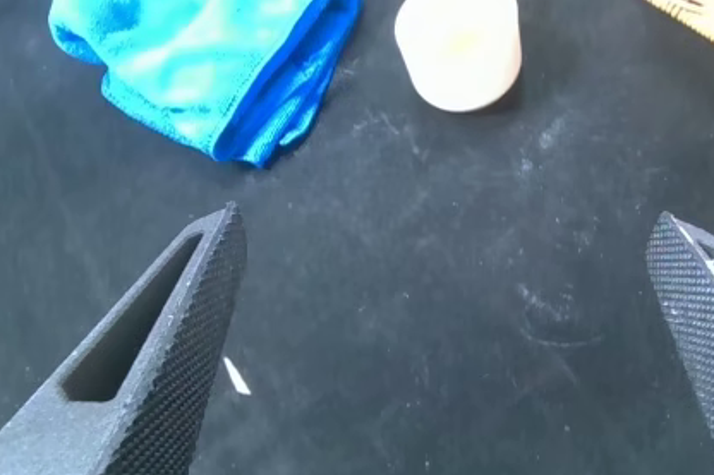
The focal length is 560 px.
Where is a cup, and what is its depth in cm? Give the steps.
Pixel: (455, 28)
Edges: (406, 62), (517, 20)
Apparent size = √((517 − 406)² + (62 − 20)²) = 119 px
Actual size ≈ 5.2 cm
Distance = focal length × actual size / apparent size = 560 × 5.2 / 119 = 24.5 cm
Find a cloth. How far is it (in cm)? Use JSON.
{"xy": [211, 24], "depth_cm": 29.5}
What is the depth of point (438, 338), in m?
0.238
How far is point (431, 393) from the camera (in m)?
0.231
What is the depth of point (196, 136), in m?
0.282
